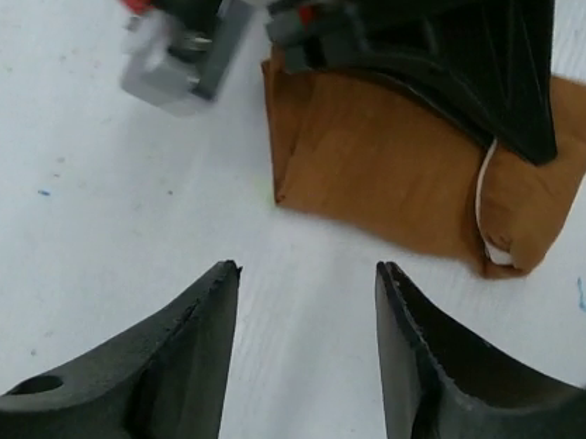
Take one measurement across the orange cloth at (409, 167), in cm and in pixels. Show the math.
True size ≈ 14.4 cm
Opposite edges: (272, 155), (580, 182)
Apparent size = √((580 − 272)² + (182 − 155)²) = 309 px
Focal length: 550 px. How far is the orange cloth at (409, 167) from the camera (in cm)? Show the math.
Depth = focal length × true size / apparent size = 550 × 14.4 / 309 = 25.6 cm
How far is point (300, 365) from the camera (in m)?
0.26
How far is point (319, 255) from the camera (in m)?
0.27
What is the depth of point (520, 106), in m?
0.23
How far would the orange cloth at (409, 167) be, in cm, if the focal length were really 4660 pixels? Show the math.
Depth = focal length × true size / apparent size = 4660 × 14.4 / 309 = 217.2 cm
